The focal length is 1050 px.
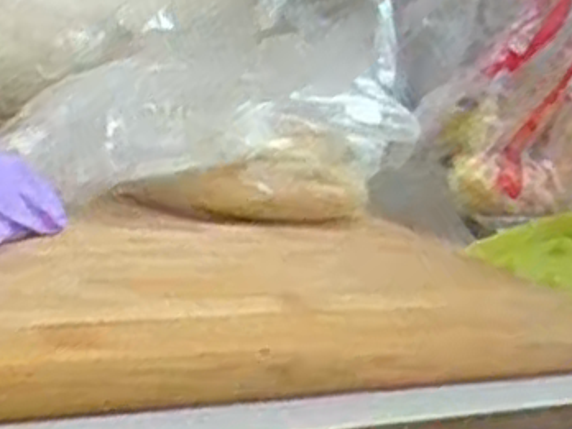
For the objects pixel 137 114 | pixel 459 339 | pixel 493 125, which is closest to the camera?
pixel 459 339

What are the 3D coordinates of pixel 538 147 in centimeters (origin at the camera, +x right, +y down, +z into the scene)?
(14.1, -3.8, 60.9)

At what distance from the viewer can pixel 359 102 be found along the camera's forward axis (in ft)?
1.684

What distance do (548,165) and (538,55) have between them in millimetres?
62

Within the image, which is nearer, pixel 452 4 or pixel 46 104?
pixel 46 104

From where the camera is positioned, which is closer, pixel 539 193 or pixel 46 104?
pixel 46 104

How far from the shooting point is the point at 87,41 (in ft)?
2.320

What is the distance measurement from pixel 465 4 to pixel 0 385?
0.432 m

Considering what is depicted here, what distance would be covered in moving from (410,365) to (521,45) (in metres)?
0.303

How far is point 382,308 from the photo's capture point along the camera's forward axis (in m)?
0.390

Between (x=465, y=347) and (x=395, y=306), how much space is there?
0.031m

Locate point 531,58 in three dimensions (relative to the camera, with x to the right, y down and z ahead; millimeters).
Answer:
(136, -87, 605)

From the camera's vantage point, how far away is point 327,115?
50.5 cm

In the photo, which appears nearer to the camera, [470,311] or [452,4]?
[470,311]

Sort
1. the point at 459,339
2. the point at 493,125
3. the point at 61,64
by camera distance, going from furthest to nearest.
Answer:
the point at 61,64 > the point at 493,125 > the point at 459,339

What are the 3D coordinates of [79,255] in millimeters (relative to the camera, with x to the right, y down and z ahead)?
(-83, 17, 419)

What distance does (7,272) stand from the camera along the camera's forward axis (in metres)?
0.387

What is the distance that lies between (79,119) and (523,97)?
248 mm

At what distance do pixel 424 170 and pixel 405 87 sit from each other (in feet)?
0.238

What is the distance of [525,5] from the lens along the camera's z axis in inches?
24.79

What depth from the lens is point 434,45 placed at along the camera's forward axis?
0.642 m

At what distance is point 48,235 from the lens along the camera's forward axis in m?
0.442

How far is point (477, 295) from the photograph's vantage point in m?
0.413
